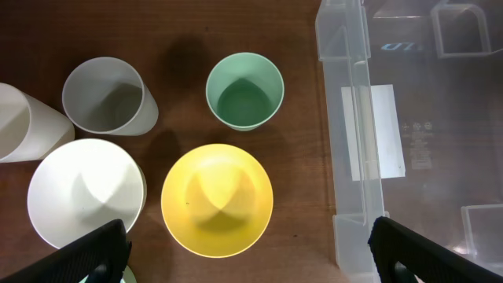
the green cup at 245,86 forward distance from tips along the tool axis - 25.4cm
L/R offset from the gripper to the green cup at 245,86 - left: 0.8cm
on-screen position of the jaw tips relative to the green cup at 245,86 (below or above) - below
